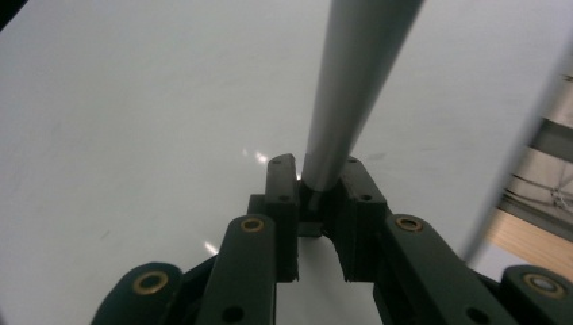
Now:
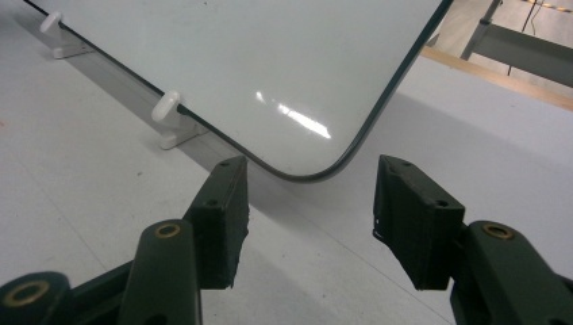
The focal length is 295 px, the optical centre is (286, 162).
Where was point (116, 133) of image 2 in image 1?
out of view
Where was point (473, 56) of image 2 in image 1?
hidden
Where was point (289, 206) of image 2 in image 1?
out of view
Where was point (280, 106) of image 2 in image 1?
out of view
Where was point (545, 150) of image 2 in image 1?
out of view
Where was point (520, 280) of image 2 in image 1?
on the gripper
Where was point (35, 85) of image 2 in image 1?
out of view
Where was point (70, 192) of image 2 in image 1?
out of view
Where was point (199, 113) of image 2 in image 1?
out of view
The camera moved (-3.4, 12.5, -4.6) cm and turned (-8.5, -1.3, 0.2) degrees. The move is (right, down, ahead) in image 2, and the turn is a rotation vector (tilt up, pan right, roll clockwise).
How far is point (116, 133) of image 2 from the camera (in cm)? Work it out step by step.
Match in image 1: out of view, so can't triangulate
Estimated depth ~ 21.0 cm
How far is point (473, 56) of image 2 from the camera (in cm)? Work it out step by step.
Match in image 1: hidden, so can't triangulate
Estimated depth ~ 161.7 cm
